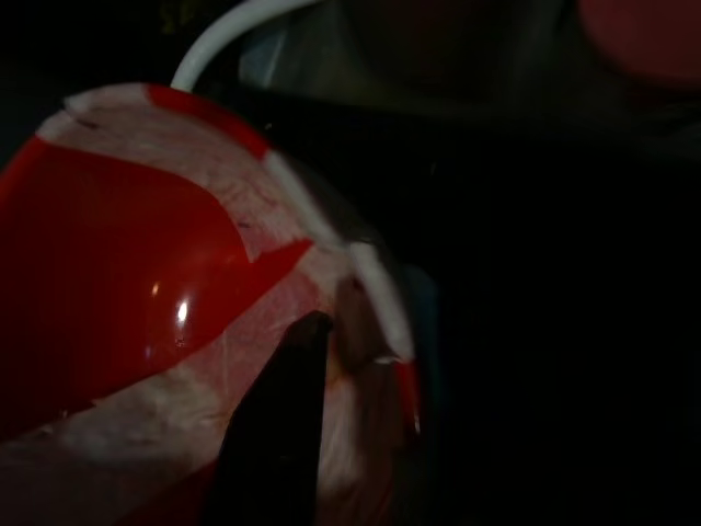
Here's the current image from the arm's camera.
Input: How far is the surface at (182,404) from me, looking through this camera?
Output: 16 centimeters
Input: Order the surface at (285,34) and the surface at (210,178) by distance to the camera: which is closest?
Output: the surface at (210,178)
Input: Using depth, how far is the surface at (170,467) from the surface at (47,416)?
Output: 5 centimeters
